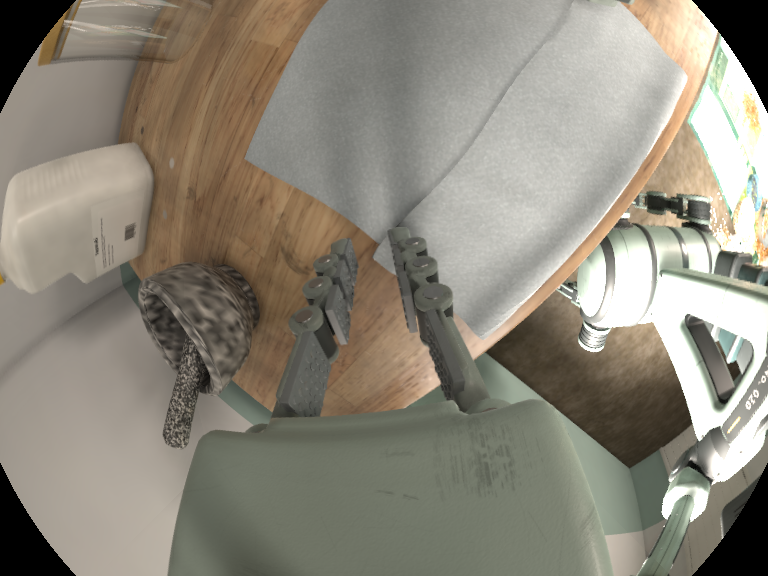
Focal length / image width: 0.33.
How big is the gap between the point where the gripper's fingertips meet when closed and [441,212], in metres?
0.056

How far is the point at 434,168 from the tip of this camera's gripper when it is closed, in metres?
0.072

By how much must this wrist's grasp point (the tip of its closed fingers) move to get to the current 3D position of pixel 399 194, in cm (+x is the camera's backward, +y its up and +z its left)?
(-1.2, 4.7, -1.7)

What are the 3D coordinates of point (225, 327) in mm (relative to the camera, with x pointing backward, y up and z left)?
(-176, -32, 128)

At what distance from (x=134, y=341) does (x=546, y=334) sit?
1.588 meters

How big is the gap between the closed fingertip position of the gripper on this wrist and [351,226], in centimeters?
4.7

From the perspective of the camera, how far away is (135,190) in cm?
18.8

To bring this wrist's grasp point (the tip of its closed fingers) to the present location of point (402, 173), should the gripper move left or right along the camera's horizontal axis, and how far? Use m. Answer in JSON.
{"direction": "right", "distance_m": 0.019}

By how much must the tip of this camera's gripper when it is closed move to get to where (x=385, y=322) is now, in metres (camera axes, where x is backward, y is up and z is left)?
(-0.061, -0.044, -0.008)

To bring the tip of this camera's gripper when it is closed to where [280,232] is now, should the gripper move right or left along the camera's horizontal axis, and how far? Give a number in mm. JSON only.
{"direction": "left", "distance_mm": 80}

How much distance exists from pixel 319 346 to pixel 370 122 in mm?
141

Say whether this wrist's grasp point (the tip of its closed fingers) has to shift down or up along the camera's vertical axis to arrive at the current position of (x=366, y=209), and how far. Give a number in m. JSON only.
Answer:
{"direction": "up", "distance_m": 0.040}

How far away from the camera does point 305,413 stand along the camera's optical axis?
73 mm

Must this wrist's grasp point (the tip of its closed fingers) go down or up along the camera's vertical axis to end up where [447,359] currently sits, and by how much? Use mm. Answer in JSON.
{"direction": "down", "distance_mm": 35}

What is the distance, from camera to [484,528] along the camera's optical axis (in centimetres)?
2.3

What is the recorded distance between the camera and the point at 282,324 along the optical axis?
9.65 inches

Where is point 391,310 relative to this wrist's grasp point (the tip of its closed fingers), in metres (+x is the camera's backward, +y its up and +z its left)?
(-0.054, -0.033, -0.013)

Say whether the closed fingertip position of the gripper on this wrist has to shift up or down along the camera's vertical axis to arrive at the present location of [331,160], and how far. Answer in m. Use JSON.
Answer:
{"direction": "up", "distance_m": 0.075}

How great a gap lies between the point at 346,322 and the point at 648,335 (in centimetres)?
182.0

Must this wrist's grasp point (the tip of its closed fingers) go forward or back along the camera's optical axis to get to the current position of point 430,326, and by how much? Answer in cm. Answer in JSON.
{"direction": "back", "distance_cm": 6.7}
